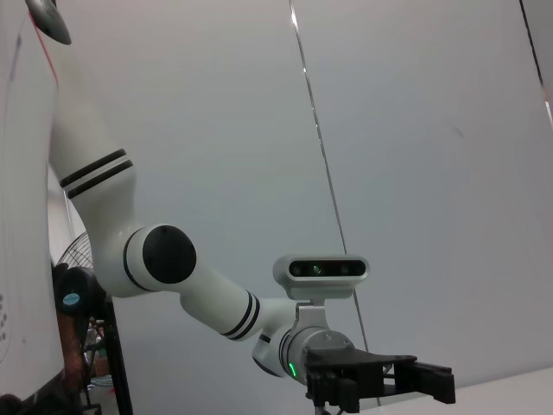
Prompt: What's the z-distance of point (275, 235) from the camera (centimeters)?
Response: I'd estimate 89.9 cm.

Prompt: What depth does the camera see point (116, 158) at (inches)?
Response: Looks like 20.0 in.

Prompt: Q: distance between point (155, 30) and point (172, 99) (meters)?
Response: It comes to 0.120 m.

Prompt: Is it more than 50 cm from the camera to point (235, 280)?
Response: yes

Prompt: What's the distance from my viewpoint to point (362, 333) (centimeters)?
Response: Close to 90.1 cm.

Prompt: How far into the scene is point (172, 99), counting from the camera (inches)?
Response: I'd estimate 35.2 in.

